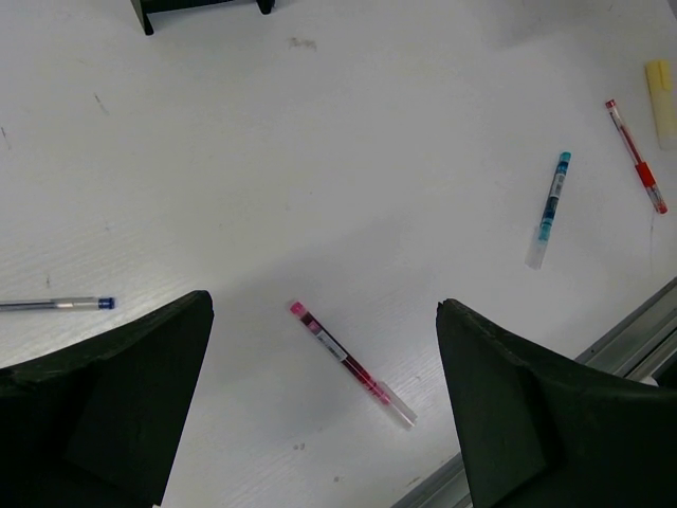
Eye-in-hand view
Determine whether the yellow marker @ <661, 97> is positioned farther from the camera than the red pen @ <349, 363>.
1. Yes 2. No

1.

Which is closest to the camera between the point at <440, 205> and the thin blue pen @ <58, 303>?
1. the thin blue pen @ <58, 303> 2. the point at <440, 205>

1.

Who's farther from the camera here, the point at <479, 449> or the point at <352, 173>?
1. the point at <352, 173> 2. the point at <479, 449>

1.

What's the range from the camera to the point at <493, 307>?
1. 0.395 meters 2. 0.165 meters 3. 0.255 meters

1.

Does the point at <352, 160> or the point at <62, 367> sit farther from the camera?
1. the point at <352, 160> 2. the point at <62, 367>

1.

How far is the point at <154, 297> from where the picture was taken?
1. 0.135 meters 2. 0.296 meters 3. 0.028 meters 4. 0.062 meters

2.

Give the 3D distance separating the yellow marker @ <661, 97> and the thin blue pen @ <58, 303>.
1. 0.683 meters 2. 1.034 meters

1.

